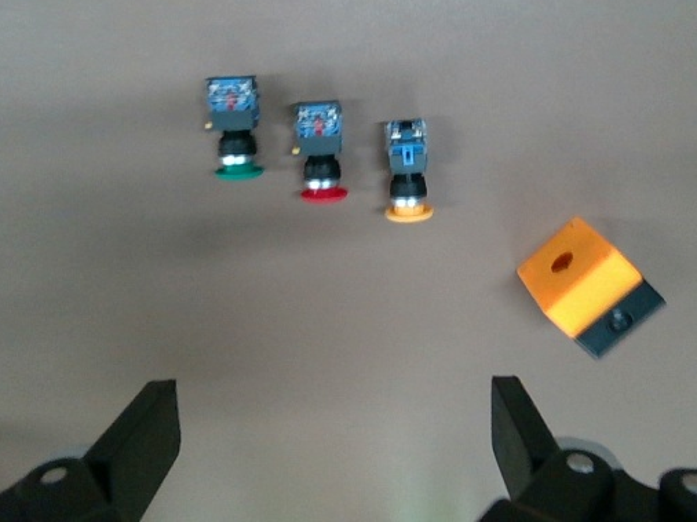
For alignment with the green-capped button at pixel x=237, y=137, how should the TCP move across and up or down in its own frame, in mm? Shift 87 mm to the left and 74 mm up.
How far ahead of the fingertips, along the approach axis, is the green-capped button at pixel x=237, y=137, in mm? Approx. 253 mm.
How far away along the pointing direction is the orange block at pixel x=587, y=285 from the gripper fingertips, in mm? 226 mm forward.
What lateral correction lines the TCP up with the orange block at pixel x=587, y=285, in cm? Something like 17.5 cm to the right.
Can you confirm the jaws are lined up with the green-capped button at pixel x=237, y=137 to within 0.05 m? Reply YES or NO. NO
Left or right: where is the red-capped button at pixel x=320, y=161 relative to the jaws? That's left.
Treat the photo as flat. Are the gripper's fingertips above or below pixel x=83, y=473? The gripper's fingertips appear above pixel x=83, y=473 in the photo.
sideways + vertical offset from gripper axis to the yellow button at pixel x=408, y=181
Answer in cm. The in-plane displacement from the gripper axis to the yellow button at pixel x=408, y=181 amounts to 4.4 cm to the right and 4.0 cm up.
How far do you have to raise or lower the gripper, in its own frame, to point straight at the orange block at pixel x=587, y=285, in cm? The gripper's vertical error to the orange block at pixel x=587, y=285, expressed in its own frame, is 3.5 cm down.
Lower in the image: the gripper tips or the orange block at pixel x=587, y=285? The gripper tips are lower in the image.
